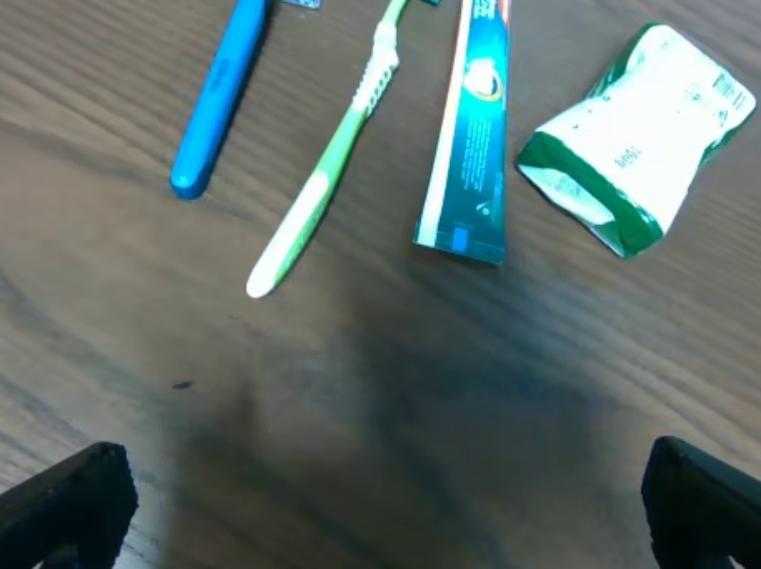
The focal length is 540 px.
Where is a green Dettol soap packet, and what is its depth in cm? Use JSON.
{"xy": [613, 157], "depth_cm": 18.3}
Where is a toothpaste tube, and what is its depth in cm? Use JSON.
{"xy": [462, 220], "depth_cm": 19.2}
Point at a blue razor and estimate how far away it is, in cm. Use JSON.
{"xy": [232, 69], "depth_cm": 19.9}
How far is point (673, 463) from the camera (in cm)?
8.6
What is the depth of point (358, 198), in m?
0.199
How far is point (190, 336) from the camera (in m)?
0.172
